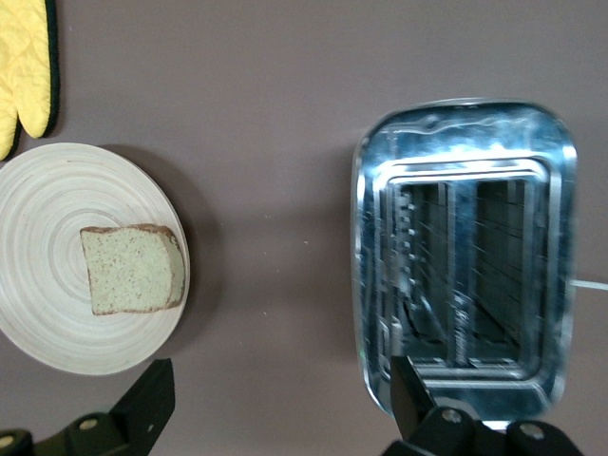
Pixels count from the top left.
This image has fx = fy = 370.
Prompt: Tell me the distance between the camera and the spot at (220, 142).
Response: 18.1 inches

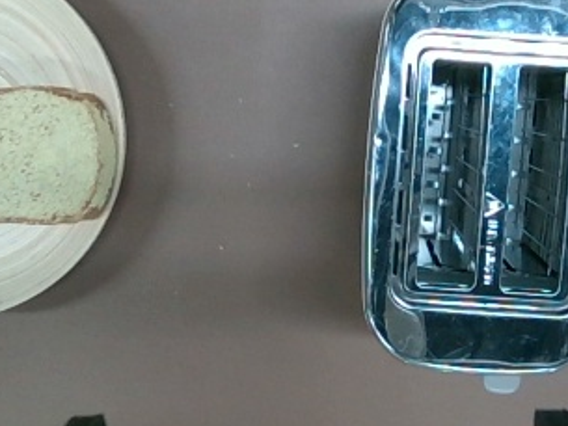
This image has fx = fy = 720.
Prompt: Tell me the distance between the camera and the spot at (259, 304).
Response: 25.2 inches

